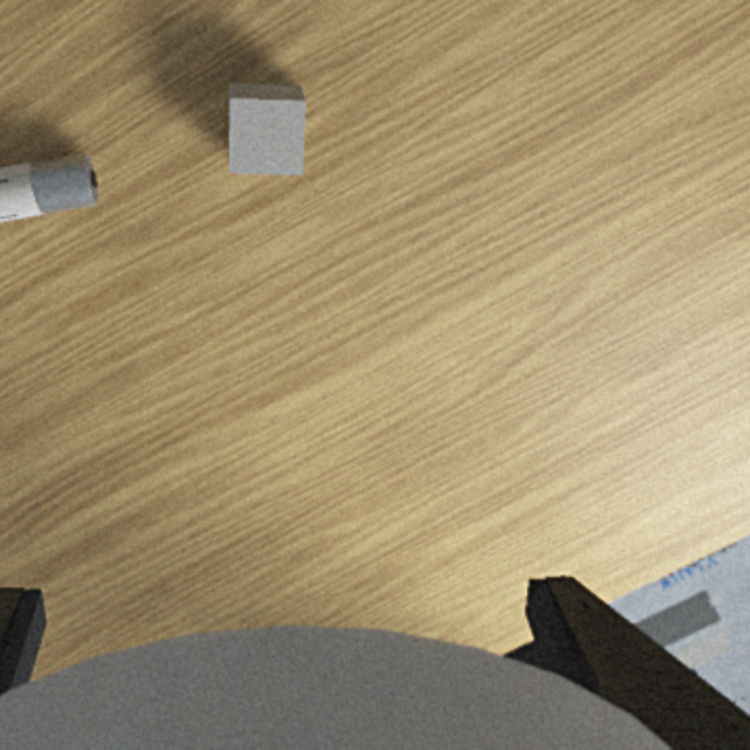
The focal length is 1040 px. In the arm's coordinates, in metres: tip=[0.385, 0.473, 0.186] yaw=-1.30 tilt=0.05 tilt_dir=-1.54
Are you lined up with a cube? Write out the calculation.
Cube: at (267, 128)
Spot straight below the gripper: (242, 116)
Offset right in the image ≈ 0.009 m
Offset up in the image ≈ -0.005 m
Image right, in the arm's axes = (cos(yaw), sin(yaw)) = (cos(-1.30), sin(-1.30)) = (0.267, -0.964)
Image up, in the arm's axes = (-sin(yaw), cos(yaw)) = (0.964, 0.267)
Move = offset right · image right + offset up · image up = 0.009 · (0.267, -0.964) + (-0.005) · (0.964, 0.267) = (-0.002, -0.010) m
Goal = tip + move = (0.385, 0.473) + (-0.002, -0.010) = (0.383, 0.463) m
Length of the move = √((-0.002)² + (-0.010)²) = 0.010 m
Lined up (within 0.02 m)? 0.010 < 0.02, so yes
